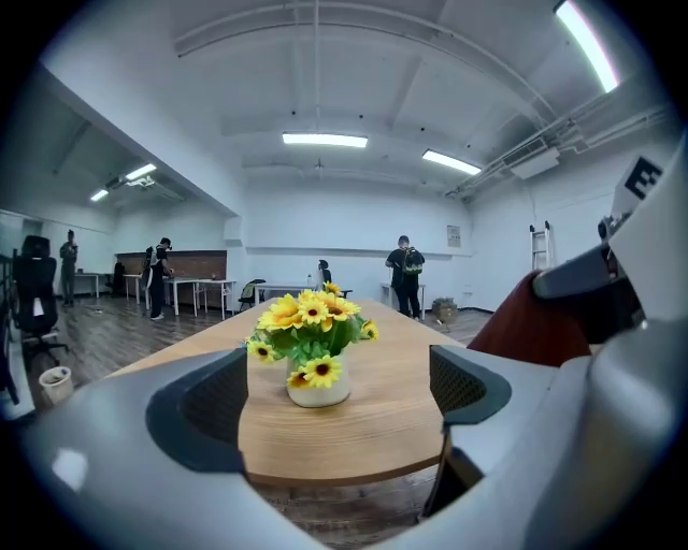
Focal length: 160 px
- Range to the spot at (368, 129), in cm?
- around 208.1 cm
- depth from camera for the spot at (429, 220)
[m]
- around 3.509 m
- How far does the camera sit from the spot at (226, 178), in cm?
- around 222.8 cm
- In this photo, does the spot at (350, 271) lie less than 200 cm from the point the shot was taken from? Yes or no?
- no
